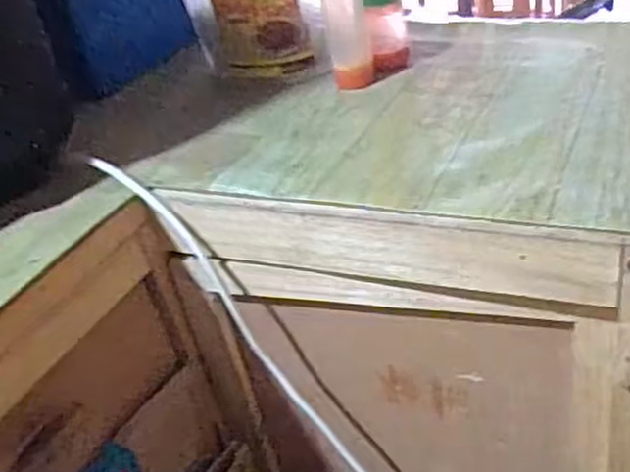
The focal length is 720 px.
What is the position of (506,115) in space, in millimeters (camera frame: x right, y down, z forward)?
(235, -149, 868)

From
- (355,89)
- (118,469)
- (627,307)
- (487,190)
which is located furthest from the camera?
(355,89)

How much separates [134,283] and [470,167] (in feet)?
1.342

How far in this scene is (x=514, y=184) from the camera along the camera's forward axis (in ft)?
2.362

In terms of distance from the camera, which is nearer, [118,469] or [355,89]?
[118,469]

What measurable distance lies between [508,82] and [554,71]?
7.1cm

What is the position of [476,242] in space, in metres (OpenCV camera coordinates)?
(0.157, 0.006, 0.685)

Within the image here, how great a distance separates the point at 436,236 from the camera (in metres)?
0.702

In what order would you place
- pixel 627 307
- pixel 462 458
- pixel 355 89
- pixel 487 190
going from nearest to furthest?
1. pixel 627 307
2. pixel 487 190
3. pixel 462 458
4. pixel 355 89

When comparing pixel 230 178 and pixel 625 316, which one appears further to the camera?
pixel 230 178

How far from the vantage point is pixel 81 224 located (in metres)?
0.846

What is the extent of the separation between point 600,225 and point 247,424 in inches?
23.19

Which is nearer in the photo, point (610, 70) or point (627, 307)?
point (627, 307)

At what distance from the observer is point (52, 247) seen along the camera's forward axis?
2.646 ft

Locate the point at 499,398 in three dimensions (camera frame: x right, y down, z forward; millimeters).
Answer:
(220, 193, 828)

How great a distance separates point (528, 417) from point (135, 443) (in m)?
0.471

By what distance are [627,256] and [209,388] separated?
594 mm

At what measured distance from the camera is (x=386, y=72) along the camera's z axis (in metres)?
1.049

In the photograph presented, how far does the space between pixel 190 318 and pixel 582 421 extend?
19.86 inches

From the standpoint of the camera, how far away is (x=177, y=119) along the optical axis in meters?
1.168

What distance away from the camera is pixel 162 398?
36.76 inches

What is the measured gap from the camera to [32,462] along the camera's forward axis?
2.543 feet

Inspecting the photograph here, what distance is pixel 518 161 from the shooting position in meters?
0.770
